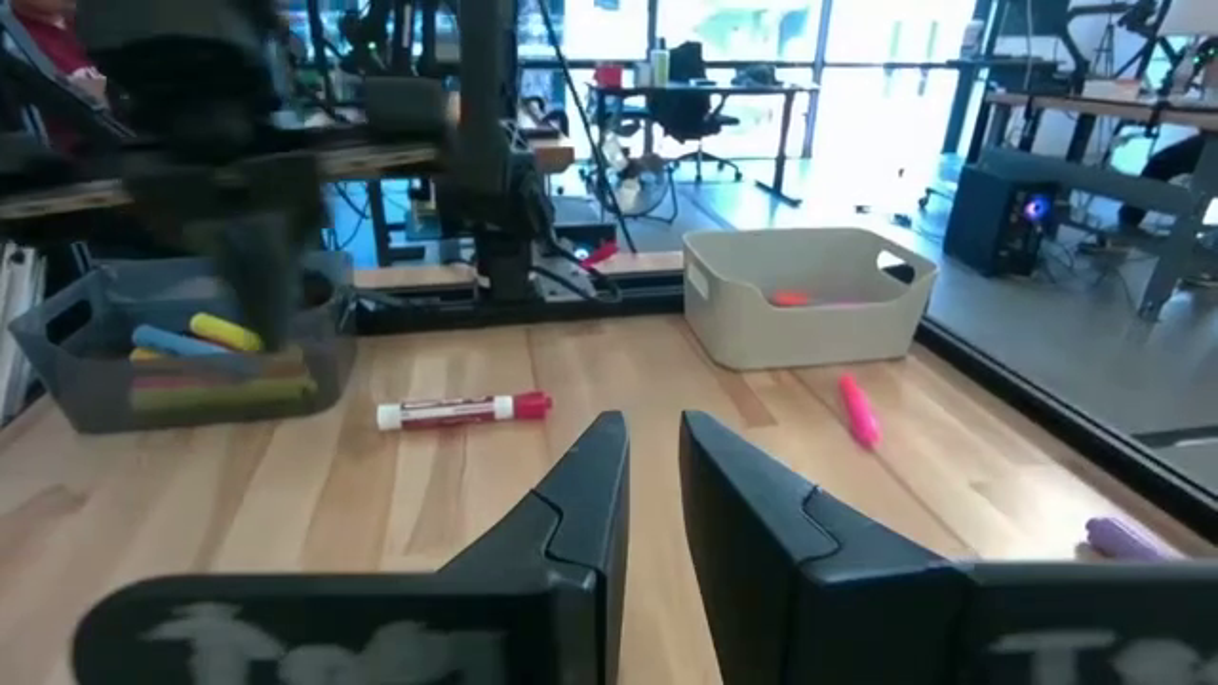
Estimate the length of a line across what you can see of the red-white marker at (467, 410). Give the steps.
True size ≈ 12.0 cm
Endpoints: (377, 417), (551, 404)
Apparent size = sqrt((551 - 377)^2 + (417 - 404)^2) = 174 px
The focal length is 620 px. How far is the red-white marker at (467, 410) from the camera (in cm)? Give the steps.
Depth = focal length * true size / apparent size = 620 * 12.0 / 174 = 42.8 cm
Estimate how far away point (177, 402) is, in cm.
42.1
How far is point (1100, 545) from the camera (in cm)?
33.0
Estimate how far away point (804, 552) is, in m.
0.062
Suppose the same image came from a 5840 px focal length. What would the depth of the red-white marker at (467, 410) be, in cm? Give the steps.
Depth = focal length * true size / apparent size = 5840 * 12.0 / 174 = 402.8 cm
